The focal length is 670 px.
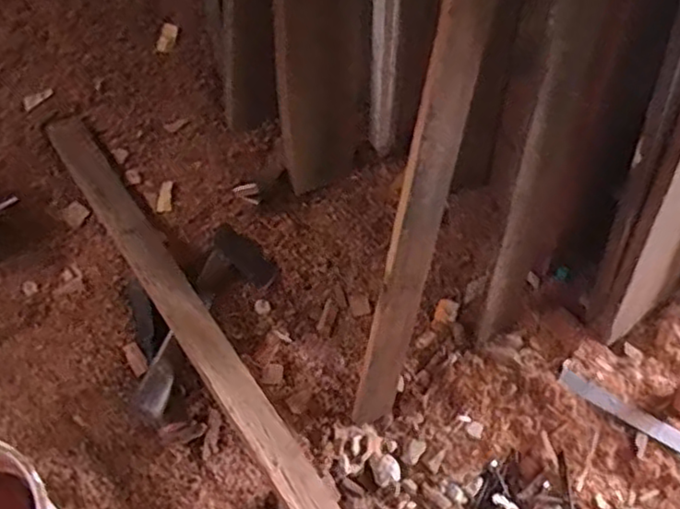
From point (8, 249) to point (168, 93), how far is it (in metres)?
0.32

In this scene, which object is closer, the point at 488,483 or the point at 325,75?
the point at 488,483

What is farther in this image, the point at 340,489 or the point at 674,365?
the point at 674,365

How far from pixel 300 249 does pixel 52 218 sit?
0.36m

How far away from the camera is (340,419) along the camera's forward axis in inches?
35.62

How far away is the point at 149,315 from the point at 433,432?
0.41m

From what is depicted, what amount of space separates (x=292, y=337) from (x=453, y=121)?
0.37m

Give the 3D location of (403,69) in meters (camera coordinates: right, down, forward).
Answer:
(0.090, -0.269, 1.002)

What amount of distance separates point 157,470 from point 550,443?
505 mm

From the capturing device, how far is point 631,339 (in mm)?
1026

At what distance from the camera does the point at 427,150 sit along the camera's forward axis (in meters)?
0.74

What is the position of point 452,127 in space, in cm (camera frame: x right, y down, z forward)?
(12.0, -13.7, 74.5)

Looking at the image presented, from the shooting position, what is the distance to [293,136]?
1018mm

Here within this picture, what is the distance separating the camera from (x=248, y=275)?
94.3 cm

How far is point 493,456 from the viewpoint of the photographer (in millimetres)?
879

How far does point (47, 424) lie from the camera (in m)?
0.81

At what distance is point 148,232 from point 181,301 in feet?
0.35

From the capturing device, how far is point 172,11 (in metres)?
0.98

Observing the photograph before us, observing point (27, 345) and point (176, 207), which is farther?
point (176, 207)

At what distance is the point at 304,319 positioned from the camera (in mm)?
944

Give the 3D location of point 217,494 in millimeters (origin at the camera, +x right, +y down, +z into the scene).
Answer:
(-153, 298, 813)
